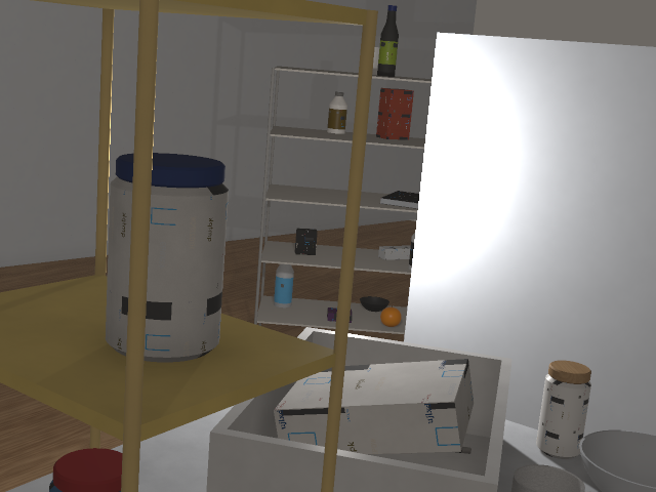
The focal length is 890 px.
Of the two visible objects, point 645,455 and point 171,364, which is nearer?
point 171,364

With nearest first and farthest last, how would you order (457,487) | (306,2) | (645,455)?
1. (306,2)
2. (457,487)
3. (645,455)

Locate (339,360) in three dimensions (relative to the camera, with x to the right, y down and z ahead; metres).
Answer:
(0.010, 0.093, 0.726)

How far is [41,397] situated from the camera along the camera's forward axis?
60.9cm

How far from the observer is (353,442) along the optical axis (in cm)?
106.3

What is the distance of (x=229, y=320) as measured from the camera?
0.787 metres

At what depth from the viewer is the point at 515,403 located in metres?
1.657

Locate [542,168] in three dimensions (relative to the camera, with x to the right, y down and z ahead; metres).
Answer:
(0.377, -0.136, 1.568)

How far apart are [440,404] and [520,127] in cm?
71.3

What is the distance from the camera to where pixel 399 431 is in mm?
1045

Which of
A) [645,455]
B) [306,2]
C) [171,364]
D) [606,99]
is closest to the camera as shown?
[306,2]

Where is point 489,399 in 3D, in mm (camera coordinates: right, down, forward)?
(228, 217, 1263)

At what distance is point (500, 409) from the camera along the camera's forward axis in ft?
3.508

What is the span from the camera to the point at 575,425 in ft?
3.989

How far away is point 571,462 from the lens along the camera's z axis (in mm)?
1222

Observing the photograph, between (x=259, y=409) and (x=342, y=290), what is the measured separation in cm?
40.2

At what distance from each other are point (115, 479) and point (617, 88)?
107.1cm

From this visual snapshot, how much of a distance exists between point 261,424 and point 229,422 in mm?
128

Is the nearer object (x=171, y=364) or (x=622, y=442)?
(x=171, y=364)

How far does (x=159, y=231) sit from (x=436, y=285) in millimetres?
1130

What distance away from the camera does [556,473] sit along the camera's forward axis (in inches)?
39.93

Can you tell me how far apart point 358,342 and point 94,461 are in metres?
0.557

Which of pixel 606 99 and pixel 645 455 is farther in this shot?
pixel 606 99
